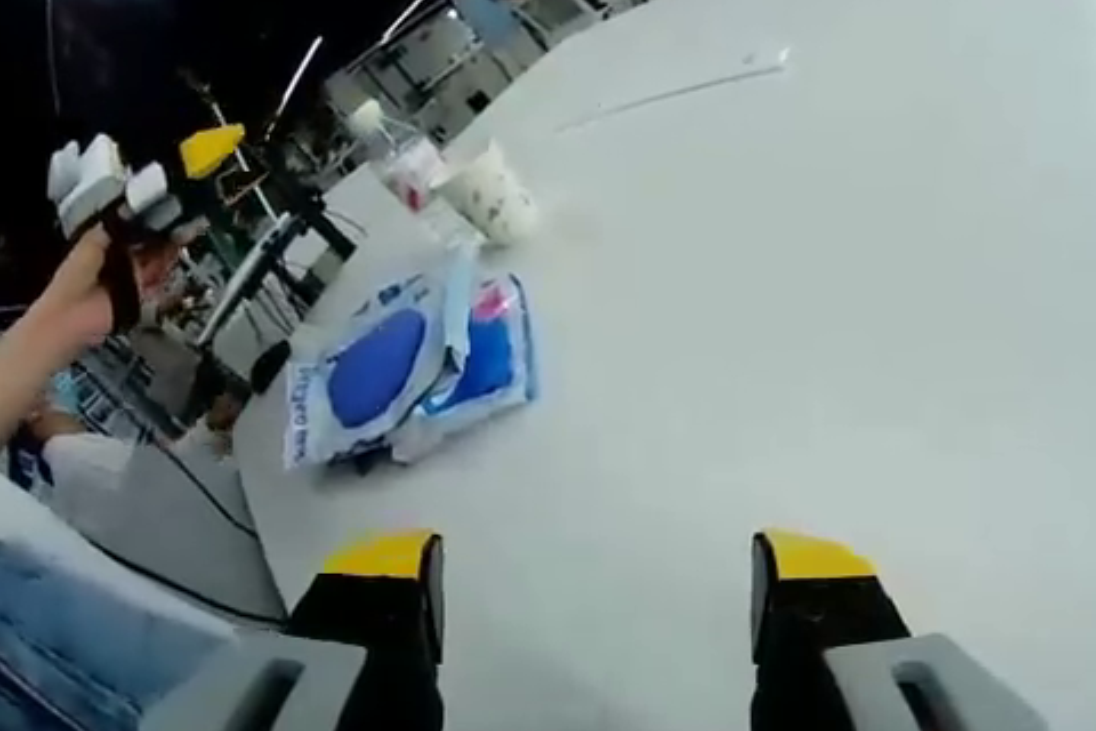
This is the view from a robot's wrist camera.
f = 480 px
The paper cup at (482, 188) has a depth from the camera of 14.7 in.
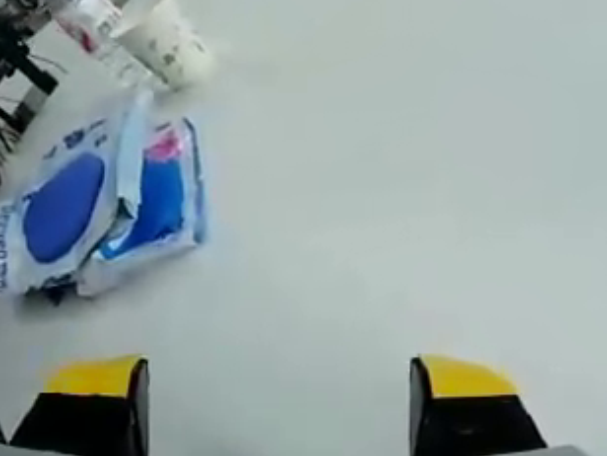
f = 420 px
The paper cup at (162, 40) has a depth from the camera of 13.5 in.
